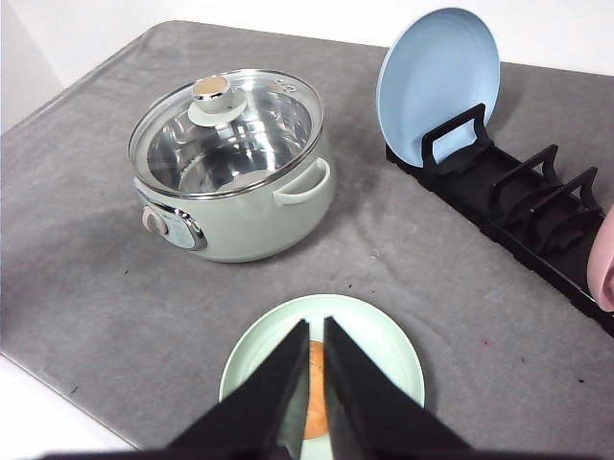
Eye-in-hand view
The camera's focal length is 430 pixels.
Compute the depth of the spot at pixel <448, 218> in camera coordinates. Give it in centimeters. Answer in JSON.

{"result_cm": 56.4}

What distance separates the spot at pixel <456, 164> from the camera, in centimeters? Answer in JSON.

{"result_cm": 59.8}

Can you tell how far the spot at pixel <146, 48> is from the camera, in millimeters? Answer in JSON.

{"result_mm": 998}

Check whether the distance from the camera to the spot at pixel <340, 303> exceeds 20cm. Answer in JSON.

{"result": true}

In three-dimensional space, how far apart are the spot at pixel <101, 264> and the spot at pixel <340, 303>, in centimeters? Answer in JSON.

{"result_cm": 34.2}

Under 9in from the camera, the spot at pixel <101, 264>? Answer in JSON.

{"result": false}

